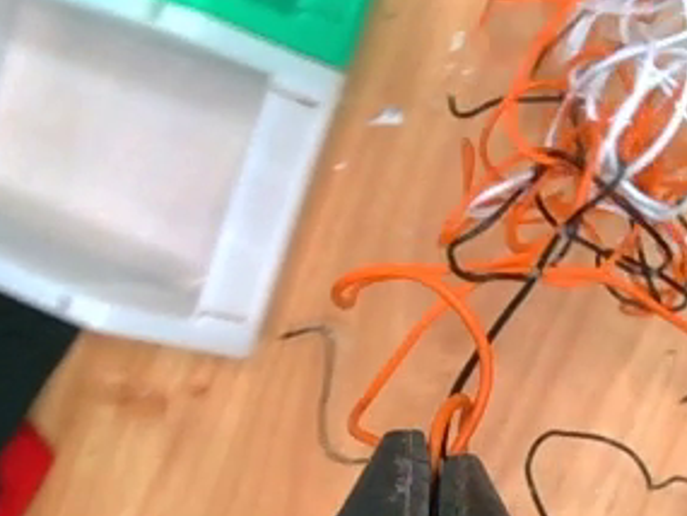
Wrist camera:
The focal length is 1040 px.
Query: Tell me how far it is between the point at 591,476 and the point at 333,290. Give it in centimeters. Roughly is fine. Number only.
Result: 13
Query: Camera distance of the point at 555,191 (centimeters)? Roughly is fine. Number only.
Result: 41
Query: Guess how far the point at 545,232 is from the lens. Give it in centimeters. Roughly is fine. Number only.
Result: 41
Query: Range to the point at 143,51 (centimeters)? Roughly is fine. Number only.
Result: 47
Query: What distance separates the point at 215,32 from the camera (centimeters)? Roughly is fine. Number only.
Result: 39
